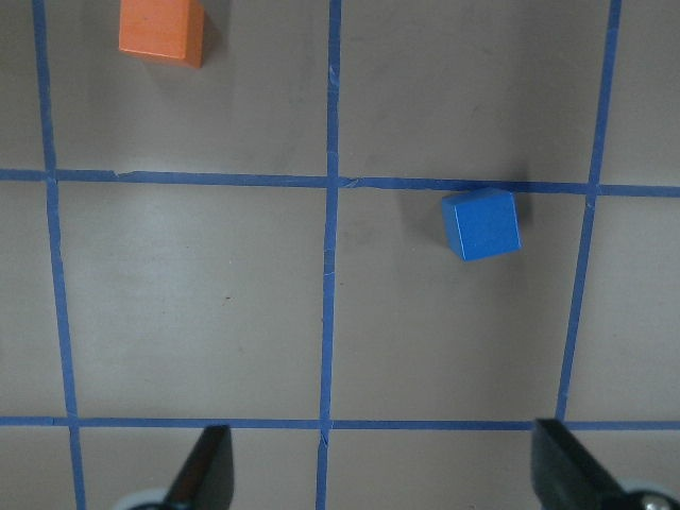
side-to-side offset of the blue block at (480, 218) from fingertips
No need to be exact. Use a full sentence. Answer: The sideways correction needed to align the end effector with the blue block at (480, 218) is 10 cm to the right.
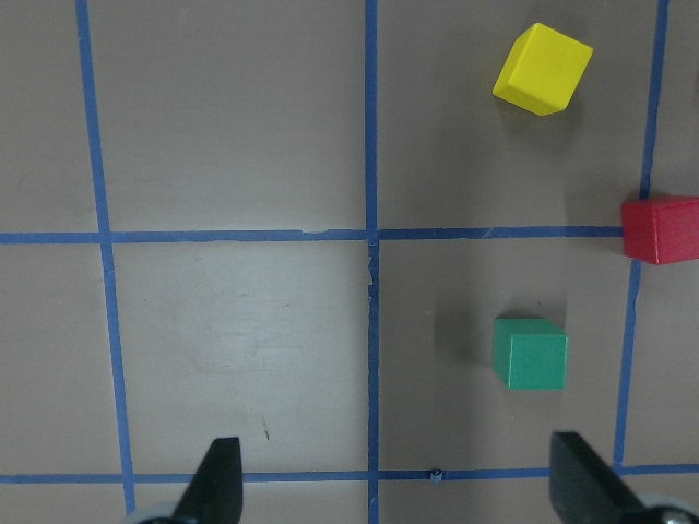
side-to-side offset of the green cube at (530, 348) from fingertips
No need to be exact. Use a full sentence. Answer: The sideways correction needed to align the end effector with the green cube at (530, 348) is 13 cm to the right.
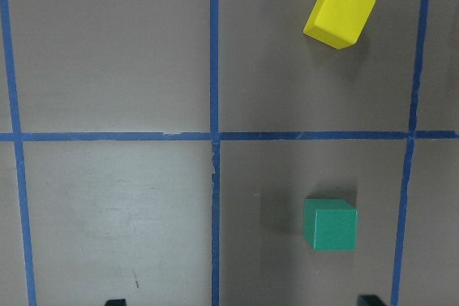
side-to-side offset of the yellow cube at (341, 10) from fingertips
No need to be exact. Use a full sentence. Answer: The sideways correction needed to align the end effector with the yellow cube at (341, 10) is 12 cm to the right.
